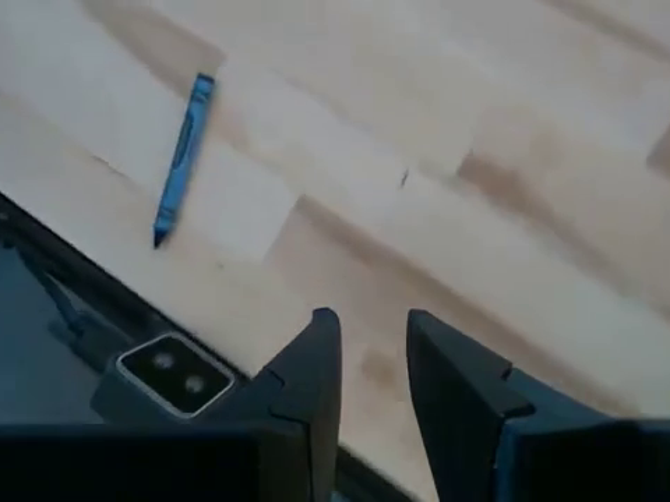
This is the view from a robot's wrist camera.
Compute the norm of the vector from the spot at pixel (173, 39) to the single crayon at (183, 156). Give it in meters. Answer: The distance from the spot at pixel (173, 39) to the single crayon at (183, 156) is 0.061 meters.
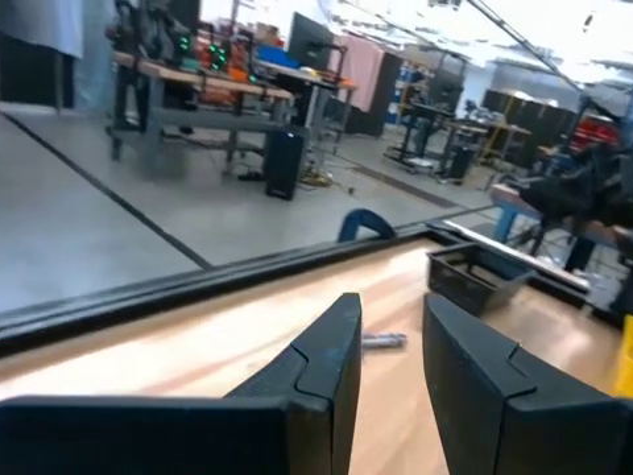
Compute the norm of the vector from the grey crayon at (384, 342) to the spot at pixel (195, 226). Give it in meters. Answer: The distance from the grey crayon at (384, 342) to the spot at pixel (195, 226) is 2.659 meters.
